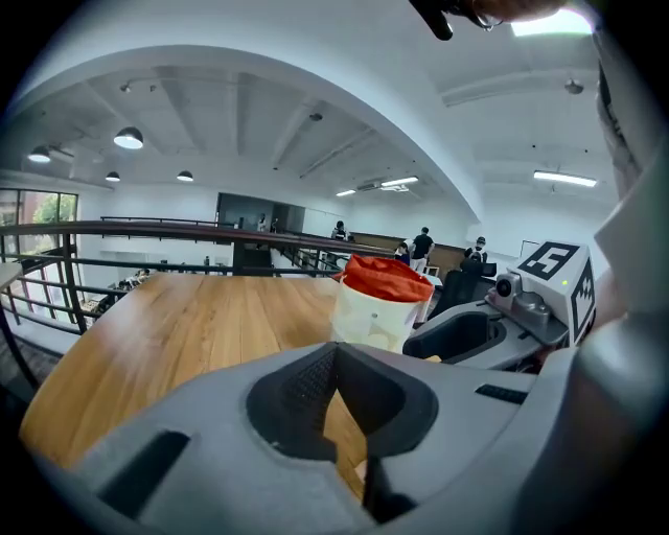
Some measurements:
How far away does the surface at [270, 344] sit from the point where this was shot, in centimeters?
36.0 cm

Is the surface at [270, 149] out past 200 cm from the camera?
Yes

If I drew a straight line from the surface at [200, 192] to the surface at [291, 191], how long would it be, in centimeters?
359.9 cm

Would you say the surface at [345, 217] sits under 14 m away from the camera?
Yes

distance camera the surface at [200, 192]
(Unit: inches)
176.8 in

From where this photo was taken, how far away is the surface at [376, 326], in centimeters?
26.7 cm

